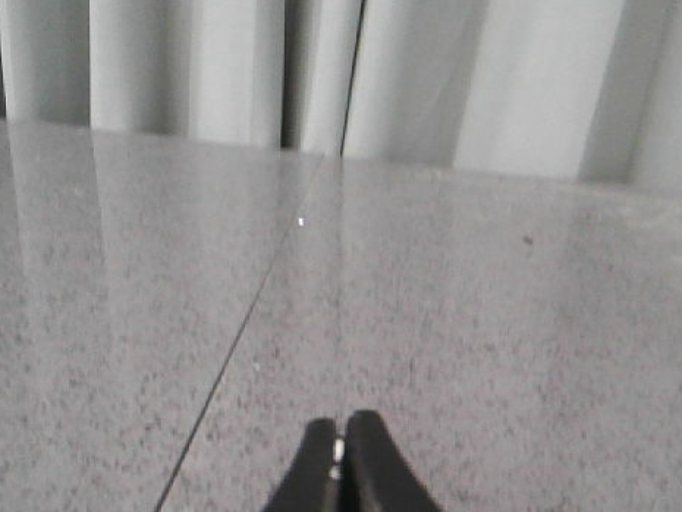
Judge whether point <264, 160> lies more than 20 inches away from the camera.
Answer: yes
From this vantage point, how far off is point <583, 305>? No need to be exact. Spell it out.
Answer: sixteen inches
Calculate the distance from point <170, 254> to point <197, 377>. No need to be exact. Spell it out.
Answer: six inches
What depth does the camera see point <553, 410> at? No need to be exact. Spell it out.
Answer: twelve inches
